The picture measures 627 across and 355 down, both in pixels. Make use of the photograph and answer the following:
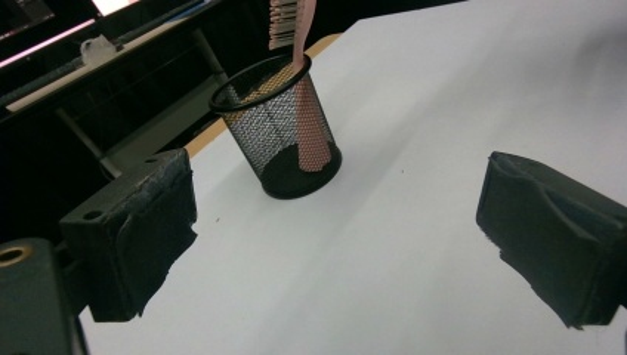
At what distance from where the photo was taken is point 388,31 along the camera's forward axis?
54.3 centimetres

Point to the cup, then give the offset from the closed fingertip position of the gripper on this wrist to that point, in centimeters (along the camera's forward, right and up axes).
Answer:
[278, 133], offset (13.6, -3.6, 4.0)

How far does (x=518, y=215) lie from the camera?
0.078 meters

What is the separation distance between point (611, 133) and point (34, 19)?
1742mm

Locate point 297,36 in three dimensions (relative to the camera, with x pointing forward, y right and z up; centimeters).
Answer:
(22.7, -1.0, 10.0)

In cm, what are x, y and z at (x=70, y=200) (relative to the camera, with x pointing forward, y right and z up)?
(142.9, -108.8, -10.6)

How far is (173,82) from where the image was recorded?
1.739 meters

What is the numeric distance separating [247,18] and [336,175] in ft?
7.602

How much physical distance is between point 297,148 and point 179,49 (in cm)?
174.3

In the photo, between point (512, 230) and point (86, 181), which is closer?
point (512, 230)

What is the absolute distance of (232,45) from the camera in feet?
7.303

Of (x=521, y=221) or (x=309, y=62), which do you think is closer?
(x=521, y=221)

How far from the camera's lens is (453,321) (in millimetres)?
164

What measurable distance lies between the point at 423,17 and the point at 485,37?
7.05 inches

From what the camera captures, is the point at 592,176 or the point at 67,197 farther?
the point at 67,197

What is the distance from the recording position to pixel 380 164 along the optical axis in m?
0.279

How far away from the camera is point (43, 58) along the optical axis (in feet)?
4.194

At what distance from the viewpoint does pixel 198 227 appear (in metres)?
0.305
